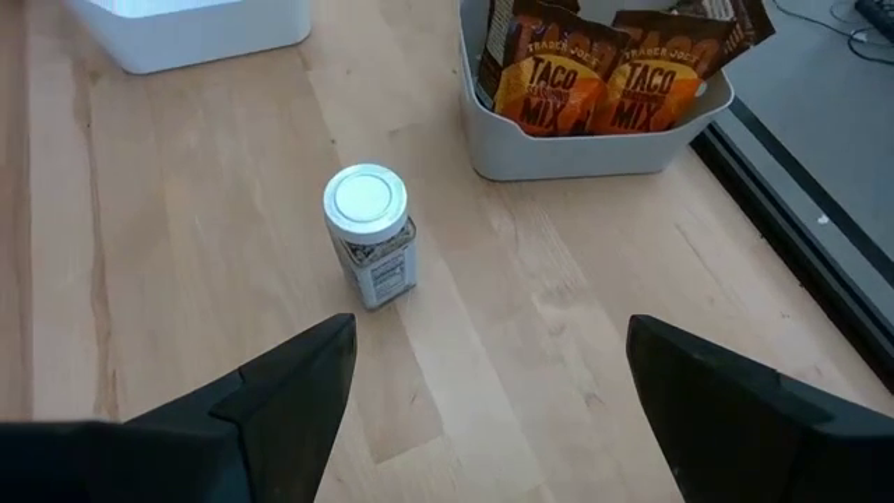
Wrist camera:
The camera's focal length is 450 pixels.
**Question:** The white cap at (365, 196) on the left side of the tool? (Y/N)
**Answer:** Y.

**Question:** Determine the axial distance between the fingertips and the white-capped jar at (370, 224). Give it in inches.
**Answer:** 5 in.

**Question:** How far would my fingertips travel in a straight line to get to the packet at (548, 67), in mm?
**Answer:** 268 mm.

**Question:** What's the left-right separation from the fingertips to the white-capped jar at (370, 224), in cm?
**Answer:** 5 cm to the left.

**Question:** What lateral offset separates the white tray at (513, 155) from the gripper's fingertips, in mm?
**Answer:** 37 mm to the right.

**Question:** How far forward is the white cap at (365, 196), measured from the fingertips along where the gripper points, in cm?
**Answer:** 14 cm.

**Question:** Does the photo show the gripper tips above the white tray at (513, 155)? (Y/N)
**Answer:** N.

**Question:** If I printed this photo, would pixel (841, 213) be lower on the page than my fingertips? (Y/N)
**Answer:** N.

